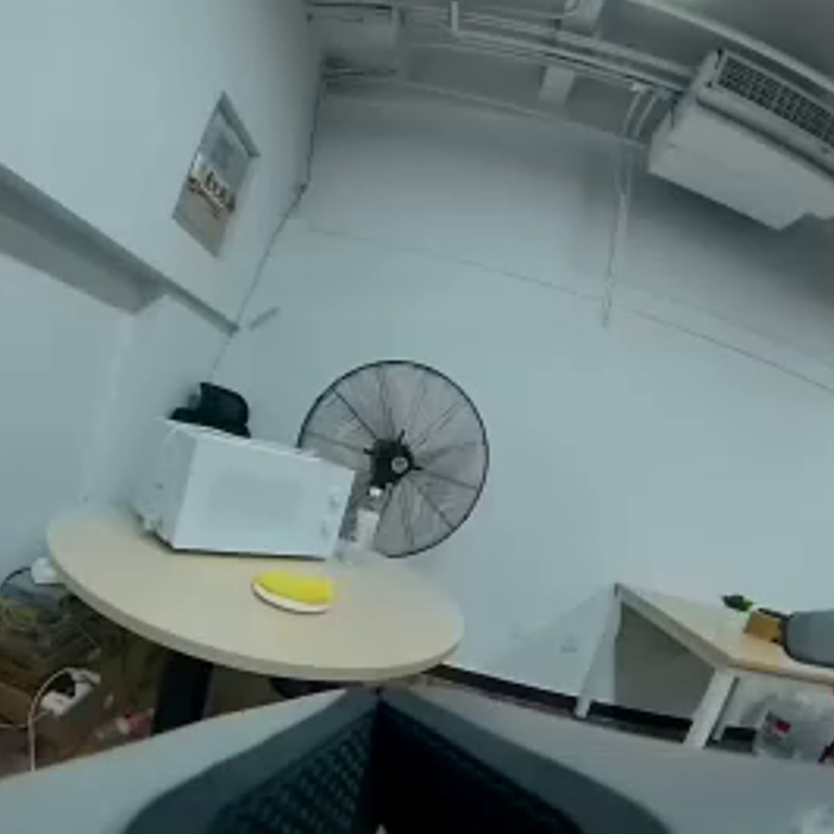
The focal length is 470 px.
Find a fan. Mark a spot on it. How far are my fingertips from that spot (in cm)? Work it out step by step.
Where the fingertips would meet: at (394, 679), depth ≈ 11.0 cm
Fan: at (396, 421), depth ≈ 185.9 cm
Ahead = object depth - fingertip depth = 185.9 - 11.0 = 174.9 cm
Right of the fingertips ≈ 12.8 cm
Down from the fingertips ≈ -21.4 cm
Total distance = √(ahead² + right² + down²) = √(174.9² + 12.8² + (-21.4)²) = 176.7 cm
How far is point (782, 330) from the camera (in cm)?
214.0
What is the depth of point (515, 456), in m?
2.29
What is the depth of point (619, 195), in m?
2.19
